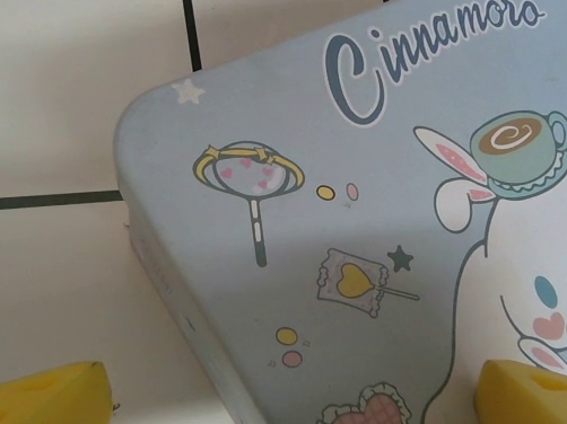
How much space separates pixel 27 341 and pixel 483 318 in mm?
129

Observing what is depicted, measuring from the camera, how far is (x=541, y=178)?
113 millimetres

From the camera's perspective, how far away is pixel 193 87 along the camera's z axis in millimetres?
94

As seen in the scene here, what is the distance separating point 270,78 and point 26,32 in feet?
0.38

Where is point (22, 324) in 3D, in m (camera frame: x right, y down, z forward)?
(-0.080, 0.034, 0.135)

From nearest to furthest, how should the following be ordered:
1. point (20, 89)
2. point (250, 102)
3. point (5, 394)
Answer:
point (5, 394) → point (250, 102) → point (20, 89)

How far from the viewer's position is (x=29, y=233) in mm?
144

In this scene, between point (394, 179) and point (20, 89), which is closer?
point (394, 179)

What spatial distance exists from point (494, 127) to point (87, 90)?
137 mm

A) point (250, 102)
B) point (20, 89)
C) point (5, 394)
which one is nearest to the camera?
point (5, 394)

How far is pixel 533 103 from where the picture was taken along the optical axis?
0.12 meters

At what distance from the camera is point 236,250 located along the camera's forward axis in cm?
8.5

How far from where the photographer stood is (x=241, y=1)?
19.6 centimetres

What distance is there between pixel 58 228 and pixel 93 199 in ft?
0.05

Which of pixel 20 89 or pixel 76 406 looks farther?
pixel 20 89

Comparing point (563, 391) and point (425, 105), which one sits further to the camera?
point (425, 105)

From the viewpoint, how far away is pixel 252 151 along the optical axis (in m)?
0.09

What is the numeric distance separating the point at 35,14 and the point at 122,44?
3.2 cm

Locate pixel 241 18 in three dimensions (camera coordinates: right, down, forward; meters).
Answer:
(-0.018, -0.083, 0.193)

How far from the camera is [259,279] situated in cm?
8.4

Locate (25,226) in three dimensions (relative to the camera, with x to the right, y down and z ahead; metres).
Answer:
(-0.083, 0.005, 0.144)

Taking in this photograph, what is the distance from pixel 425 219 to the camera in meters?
0.10

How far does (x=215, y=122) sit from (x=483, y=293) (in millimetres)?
69
